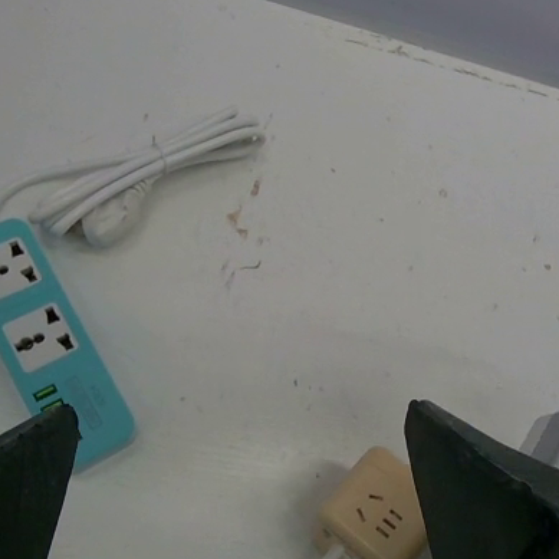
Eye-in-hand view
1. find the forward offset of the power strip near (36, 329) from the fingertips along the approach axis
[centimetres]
About 13.5 centimetres along the axis.
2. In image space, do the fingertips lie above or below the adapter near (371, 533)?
In the photo, the fingertips are above the adapter near (371, 533).
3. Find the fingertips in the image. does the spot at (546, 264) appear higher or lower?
In the image, the spot at (546, 264) appears higher than the fingertips.
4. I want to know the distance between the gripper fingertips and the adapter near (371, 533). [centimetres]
It measures 18.5 centimetres.
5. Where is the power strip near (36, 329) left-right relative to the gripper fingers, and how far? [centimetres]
That's 13.1 centimetres left.
